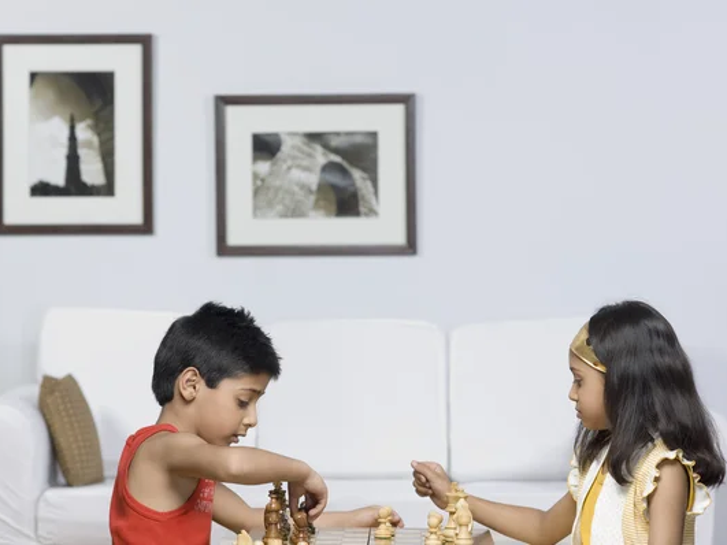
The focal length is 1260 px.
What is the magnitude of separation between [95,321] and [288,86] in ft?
3.74

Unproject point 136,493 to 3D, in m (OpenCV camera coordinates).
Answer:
(-0.40, 0.39, 2.21)

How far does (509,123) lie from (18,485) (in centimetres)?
221

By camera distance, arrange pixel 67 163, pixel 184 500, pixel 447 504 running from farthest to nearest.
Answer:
pixel 67 163
pixel 447 504
pixel 184 500

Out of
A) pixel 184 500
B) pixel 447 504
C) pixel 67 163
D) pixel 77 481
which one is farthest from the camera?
pixel 67 163

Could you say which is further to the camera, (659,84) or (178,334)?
(659,84)

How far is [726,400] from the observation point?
4.78 m

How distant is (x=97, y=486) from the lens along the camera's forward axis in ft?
13.6

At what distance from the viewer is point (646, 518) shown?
228 cm

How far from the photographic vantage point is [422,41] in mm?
4788

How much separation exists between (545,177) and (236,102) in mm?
1206

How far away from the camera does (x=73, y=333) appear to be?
4599 mm

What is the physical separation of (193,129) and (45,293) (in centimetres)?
85

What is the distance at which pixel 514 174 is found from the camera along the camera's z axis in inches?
189

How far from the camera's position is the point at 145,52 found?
4.80 m

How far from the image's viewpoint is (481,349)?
4.52m

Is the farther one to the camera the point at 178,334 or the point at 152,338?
the point at 152,338

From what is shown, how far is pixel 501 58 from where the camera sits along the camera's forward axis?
478 cm

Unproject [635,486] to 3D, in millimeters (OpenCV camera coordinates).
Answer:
(494, 388, 2287)

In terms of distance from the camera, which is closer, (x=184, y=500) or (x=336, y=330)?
(x=184, y=500)

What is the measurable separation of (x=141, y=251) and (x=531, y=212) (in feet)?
4.91

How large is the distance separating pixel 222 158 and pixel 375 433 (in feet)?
3.98

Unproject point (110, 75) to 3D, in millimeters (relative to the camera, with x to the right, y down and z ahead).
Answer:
(-966, -749, 4821)
